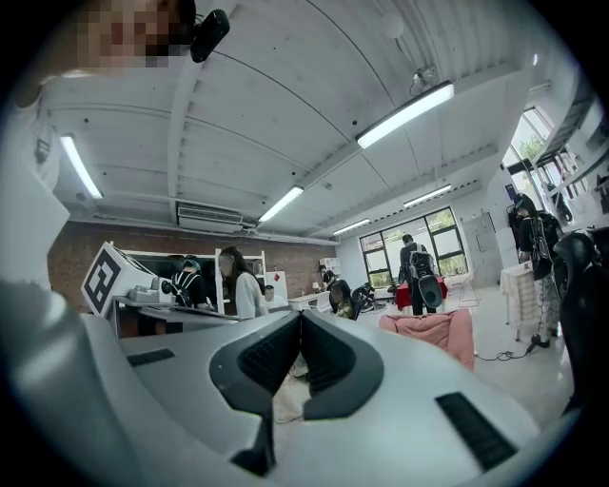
Is the spot at pixel (340, 152) in excess of 1 meter from the lens? Reply YES or NO.
YES
What's the camera's distance to the spot at pixel (281, 133)?
That's 1.49 meters.
Is the spot at pixel (279, 282) nearer to the camera than the spot at pixel (284, 194), or the other way round?
The spot at pixel (284, 194) is closer to the camera.
How far off is the spot at pixel (433, 198) from whoever took this picture?
Roughly 3.55 meters from the viewpoint.
How far does the spot at pixel (363, 250) lie from the point of view of this shot?
Roughly 5.45 meters.
Determine whether the spot at pixel (186, 153) is positioned at a distance of less than 0.7 meters from the camera. Reply YES or NO.
NO
Kindly provide the distance between the spot at pixel (433, 198) and the spot at pixel (363, 250).
Around 3.12 meters, point to point.
